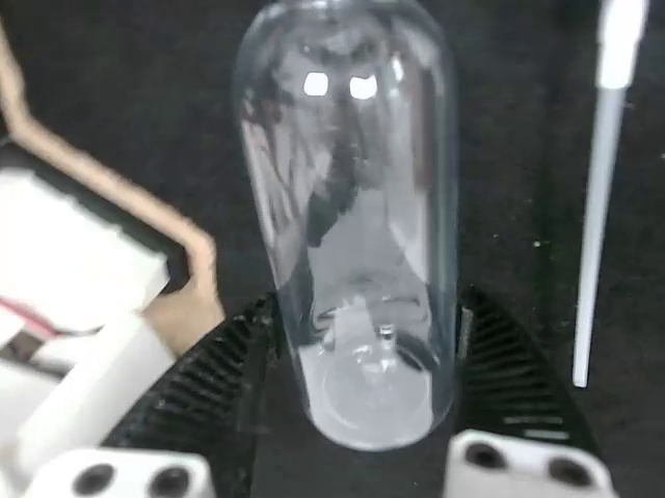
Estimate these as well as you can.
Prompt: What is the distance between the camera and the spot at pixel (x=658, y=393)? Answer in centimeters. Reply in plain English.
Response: The camera's distance to the spot at pixel (x=658, y=393) comes out to 14.1 centimeters.

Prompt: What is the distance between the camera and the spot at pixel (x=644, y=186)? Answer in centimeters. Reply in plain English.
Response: The camera's distance to the spot at pixel (x=644, y=186) comes out to 11.4 centimeters.

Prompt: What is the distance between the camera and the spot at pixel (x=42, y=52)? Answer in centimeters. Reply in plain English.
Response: The camera's distance to the spot at pixel (x=42, y=52) comes out to 14.3 centimeters.

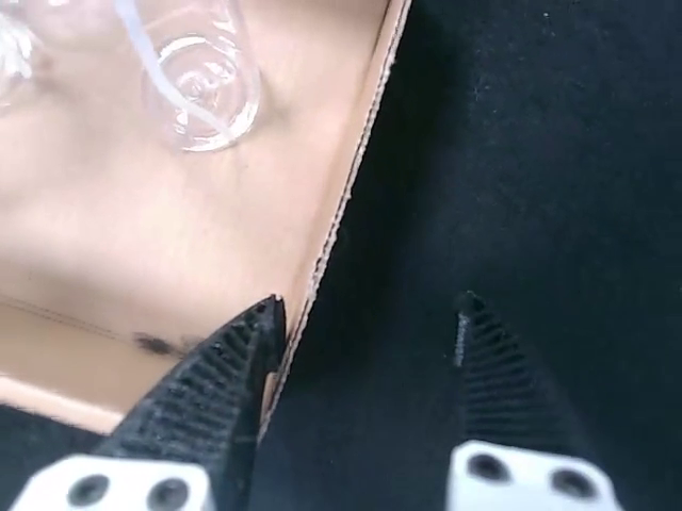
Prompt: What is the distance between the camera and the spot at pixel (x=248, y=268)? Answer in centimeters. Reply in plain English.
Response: The camera's distance to the spot at pixel (x=248, y=268) comes out to 16.2 centimeters.

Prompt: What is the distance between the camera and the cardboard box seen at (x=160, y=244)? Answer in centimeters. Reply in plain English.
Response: The camera's distance to the cardboard box seen at (x=160, y=244) comes out to 16.3 centimeters.

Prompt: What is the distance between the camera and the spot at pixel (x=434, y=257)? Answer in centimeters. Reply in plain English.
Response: The camera's distance to the spot at pixel (x=434, y=257) comes out to 17.0 centimeters.

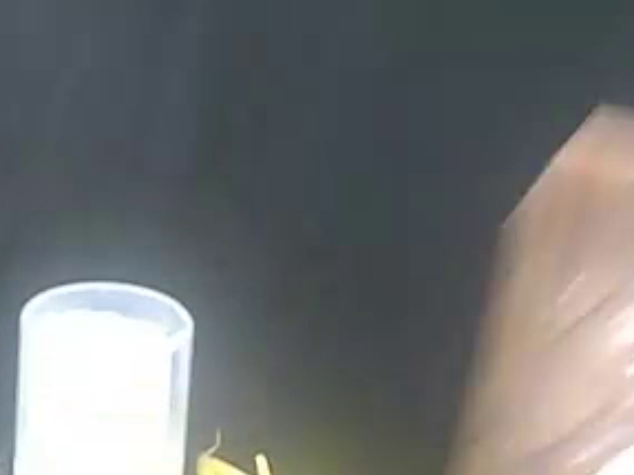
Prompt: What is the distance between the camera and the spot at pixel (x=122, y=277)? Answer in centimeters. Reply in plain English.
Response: The camera's distance to the spot at pixel (x=122, y=277) comes out to 39.7 centimeters.

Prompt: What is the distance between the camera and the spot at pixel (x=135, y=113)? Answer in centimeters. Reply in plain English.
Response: The camera's distance to the spot at pixel (x=135, y=113) comes out to 43.1 centimeters.

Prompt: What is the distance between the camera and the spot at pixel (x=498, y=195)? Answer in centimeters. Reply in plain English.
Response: The camera's distance to the spot at pixel (x=498, y=195) comes out to 43.0 centimeters.

